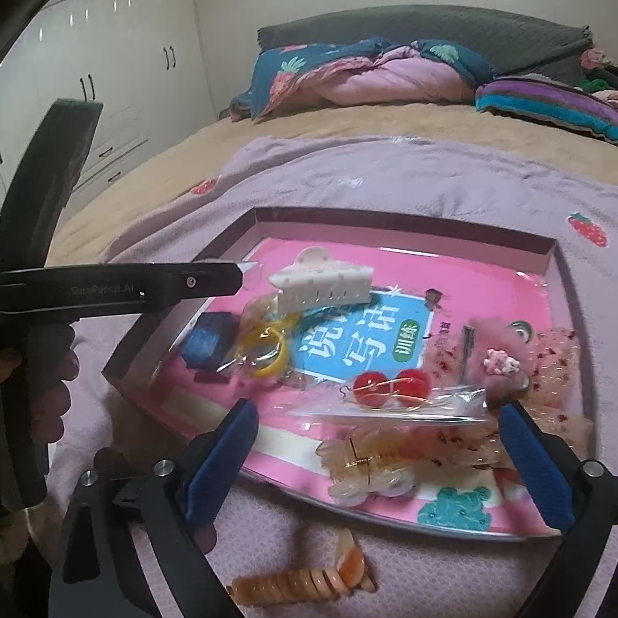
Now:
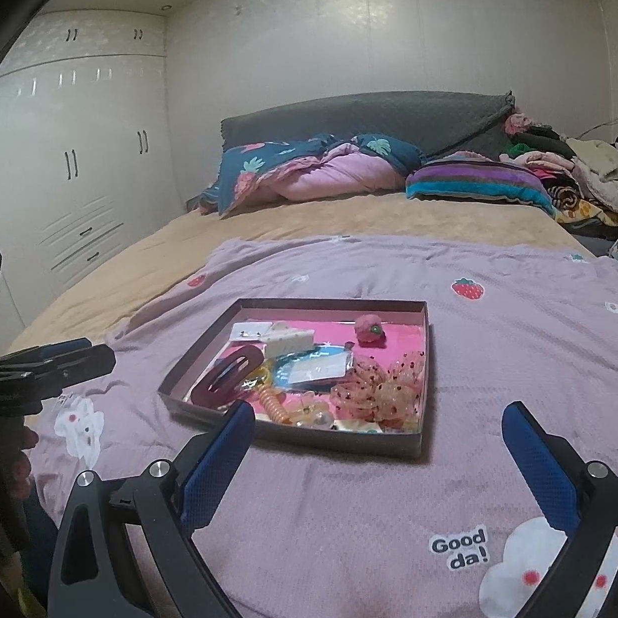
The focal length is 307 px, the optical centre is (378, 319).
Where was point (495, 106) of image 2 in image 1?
[571, 37]
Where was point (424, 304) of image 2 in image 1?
[553, 241]
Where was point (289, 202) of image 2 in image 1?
[335, 106]
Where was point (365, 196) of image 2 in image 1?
[426, 104]
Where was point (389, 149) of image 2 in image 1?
[456, 56]
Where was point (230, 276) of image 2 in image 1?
[252, 179]
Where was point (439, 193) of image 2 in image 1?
[516, 111]
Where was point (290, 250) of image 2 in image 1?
[336, 148]
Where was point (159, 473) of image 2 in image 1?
on the gripper
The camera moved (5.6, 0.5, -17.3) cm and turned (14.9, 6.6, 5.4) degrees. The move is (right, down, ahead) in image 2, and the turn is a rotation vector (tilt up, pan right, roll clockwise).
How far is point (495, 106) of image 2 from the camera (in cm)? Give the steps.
Match in image 1: (571, 37)
Lens distortion: too large to triangulate
Depth: about 159.7 cm
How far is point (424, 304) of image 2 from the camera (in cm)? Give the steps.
Match in image 1: (553, 241)
Lens distortion: too large to triangulate
Depth: about 43.0 cm
